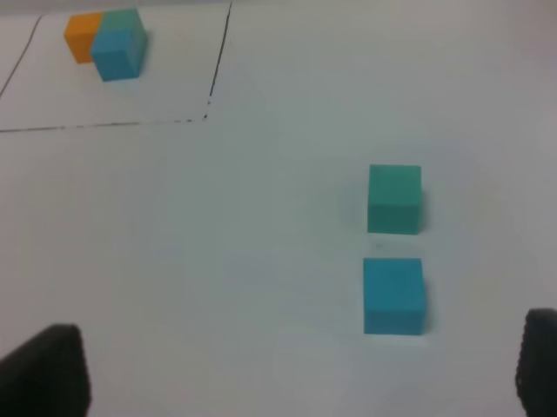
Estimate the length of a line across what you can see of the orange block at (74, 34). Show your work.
Real span ≈ 3.4 cm
Endpoints: (64, 32), (93, 39)
Apparent span = √((93 − 64)² + (39 − 32)²) = 30 px
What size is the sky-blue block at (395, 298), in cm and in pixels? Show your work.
Real span ≈ 5.2 cm
Endpoints: (395, 258), (395, 334)
Apparent span = 334 − 258 = 76 px
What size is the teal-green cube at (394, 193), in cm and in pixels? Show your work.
Real span ≈ 5.4 cm
Endpoints: (394, 165), (394, 233)
Apparent span = 233 − 165 = 68 px
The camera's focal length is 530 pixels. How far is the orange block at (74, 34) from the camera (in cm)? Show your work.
Depth = focal length × real span / apparent span = 530 × 3.4 / 30 = 60.1 cm
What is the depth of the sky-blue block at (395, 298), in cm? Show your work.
Depth = focal length × real span / apparent span = 530 × 5.2 / 76 = 36.3 cm
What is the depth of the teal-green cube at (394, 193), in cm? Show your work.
Depth = focal length × real span / apparent span = 530 × 5.4 / 68 = 42.1 cm
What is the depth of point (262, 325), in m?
0.39
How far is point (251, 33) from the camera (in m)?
0.62
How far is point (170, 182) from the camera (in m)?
0.48
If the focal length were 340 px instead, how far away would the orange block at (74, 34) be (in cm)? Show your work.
Depth = focal length × real span / apparent span = 340 × 3.4 / 30 = 38.5 cm
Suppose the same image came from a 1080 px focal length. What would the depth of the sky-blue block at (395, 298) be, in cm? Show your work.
Depth = focal length × real span / apparent span = 1080 × 5.2 / 76 = 73.9 cm
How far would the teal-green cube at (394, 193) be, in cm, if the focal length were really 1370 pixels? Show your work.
Depth = focal length × real span / apparent span = 1370 × 5.4 / 68 = 108.8 cm
